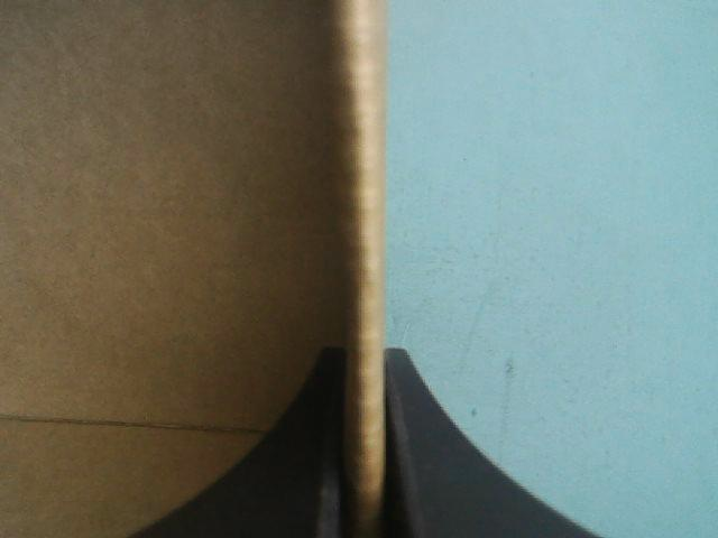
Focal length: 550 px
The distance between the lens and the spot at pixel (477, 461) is 3.1 inches.
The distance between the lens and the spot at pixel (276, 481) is 2.8 inches.
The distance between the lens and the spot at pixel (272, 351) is 6.8 inches.
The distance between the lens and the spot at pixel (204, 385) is 7.0 inches.
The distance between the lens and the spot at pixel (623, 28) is 17.1 inches.
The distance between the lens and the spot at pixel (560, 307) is 14.9 inches.
